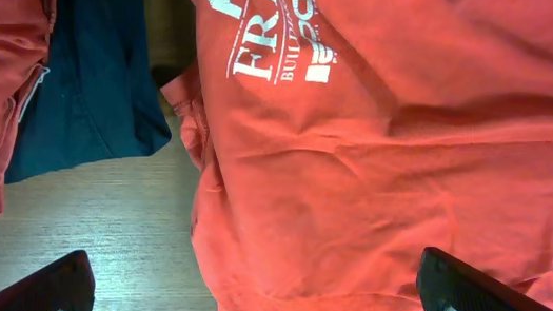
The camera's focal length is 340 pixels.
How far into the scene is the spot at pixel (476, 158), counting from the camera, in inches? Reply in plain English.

9.5 inches or so.

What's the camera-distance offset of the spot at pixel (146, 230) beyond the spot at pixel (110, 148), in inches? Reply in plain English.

2.8 inches behind.

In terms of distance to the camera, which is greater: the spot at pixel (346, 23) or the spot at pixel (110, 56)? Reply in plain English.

The spot at pixel (346, 23) lies farther out.

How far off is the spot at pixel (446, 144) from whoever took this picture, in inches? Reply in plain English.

Its depth is about 9.5 inches.

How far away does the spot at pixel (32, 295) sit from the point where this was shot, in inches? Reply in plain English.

It's about 2.7 inches away.

